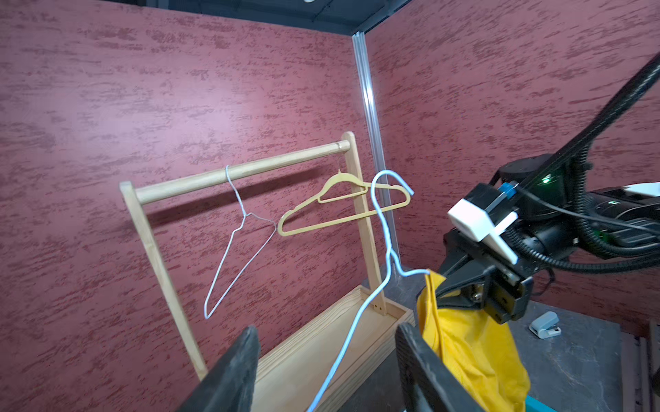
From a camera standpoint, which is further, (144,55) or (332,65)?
(332,65)

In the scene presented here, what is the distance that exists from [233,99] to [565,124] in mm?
862

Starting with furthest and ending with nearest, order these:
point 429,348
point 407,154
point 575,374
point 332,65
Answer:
point 407,154 → point 332,65 → point 575,374 → point 429,348

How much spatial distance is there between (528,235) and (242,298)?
67.6cm

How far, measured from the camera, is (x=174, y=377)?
586mm

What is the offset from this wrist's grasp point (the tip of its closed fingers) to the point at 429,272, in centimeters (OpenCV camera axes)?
(11.7, 2.3, 17.2)

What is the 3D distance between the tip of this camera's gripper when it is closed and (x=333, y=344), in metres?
0.721

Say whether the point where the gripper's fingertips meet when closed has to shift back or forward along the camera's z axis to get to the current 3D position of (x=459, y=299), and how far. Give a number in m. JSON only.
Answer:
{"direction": "forward", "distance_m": 0.184}

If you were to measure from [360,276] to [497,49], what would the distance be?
0.845 meters

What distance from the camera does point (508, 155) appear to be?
0.688m

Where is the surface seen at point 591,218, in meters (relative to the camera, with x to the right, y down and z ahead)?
(0.295, 0.015, 0.258)

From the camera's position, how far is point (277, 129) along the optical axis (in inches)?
28.53

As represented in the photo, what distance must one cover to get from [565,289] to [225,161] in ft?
3.399

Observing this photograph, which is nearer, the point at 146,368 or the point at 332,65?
the point at 146,368

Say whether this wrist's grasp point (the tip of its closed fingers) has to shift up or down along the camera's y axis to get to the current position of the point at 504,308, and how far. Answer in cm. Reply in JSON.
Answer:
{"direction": "down", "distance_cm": 5.9}

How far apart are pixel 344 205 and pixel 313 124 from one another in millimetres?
311

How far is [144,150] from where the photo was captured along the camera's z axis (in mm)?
523

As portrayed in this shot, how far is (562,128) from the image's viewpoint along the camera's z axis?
0.587 meters

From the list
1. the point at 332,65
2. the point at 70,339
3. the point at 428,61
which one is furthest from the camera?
the point at 332,65

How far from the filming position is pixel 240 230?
66.9 centimetres

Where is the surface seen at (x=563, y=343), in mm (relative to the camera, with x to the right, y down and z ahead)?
(585, 323, 573)

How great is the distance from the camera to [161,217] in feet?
1.803

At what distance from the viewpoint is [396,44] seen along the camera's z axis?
0.838m

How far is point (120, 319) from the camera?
0.514 metres

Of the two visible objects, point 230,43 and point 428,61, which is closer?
point 230,43

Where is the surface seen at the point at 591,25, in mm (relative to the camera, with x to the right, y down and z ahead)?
(578, -368, 507)

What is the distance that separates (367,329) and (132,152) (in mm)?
778
